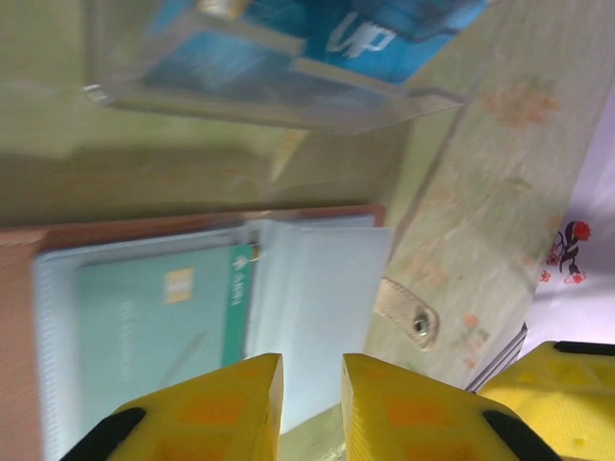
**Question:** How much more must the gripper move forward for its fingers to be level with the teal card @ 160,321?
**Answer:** 1.6 cm.

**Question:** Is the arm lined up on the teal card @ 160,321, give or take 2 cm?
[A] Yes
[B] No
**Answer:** [B]

